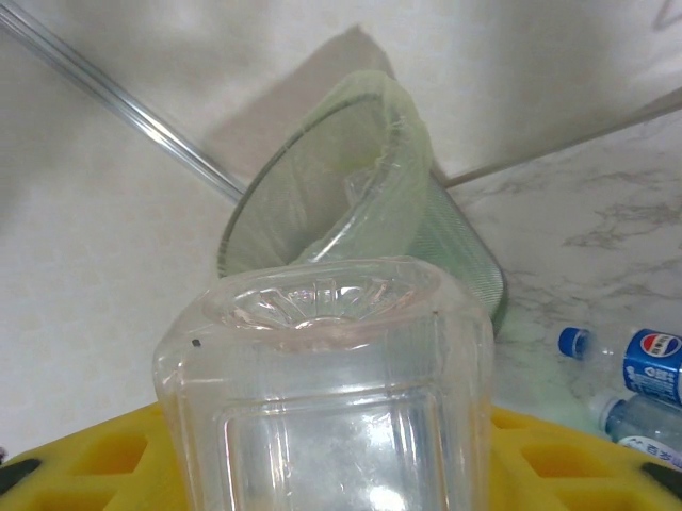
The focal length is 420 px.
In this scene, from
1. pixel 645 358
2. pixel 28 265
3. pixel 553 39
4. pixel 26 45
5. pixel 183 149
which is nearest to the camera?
pixel 645 358

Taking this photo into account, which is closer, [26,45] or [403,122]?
[403,122]

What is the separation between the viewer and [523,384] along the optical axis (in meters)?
0.46

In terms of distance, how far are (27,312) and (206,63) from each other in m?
0.46

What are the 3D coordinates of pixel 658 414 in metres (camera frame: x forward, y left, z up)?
(0.333, -0.254, -0.125)

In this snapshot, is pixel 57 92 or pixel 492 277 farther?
pixel 57 92

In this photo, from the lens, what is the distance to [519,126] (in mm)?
618

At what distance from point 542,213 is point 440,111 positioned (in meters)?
0.21

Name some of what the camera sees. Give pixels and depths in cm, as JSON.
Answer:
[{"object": "bin", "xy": [448, 256], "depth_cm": 44.9}]

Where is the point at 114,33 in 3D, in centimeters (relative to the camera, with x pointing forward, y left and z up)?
(65.2, 35.5, 35.4)

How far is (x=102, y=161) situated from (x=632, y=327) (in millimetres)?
817

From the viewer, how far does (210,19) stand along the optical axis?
0.59 metres

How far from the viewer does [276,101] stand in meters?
0.69

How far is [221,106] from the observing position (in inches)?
28.65

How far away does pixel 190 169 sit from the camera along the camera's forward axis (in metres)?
0.86

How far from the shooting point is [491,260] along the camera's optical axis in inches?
20.51

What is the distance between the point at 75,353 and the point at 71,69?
0.48m

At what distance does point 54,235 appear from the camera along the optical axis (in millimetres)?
660
